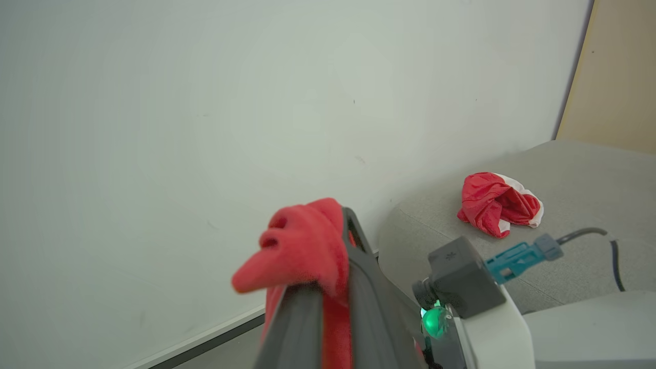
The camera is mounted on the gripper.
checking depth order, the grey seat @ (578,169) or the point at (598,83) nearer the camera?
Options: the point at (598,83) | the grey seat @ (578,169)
the grey seat @ (578,169)
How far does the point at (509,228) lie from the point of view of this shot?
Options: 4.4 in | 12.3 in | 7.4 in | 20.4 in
20.4 in
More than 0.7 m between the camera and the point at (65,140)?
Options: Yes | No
No
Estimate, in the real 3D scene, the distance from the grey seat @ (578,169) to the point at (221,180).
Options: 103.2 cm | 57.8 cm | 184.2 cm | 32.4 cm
103.2 cm
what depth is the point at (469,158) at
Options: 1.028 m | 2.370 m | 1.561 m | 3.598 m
1.028 m
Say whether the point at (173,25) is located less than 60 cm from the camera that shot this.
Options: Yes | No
Yes
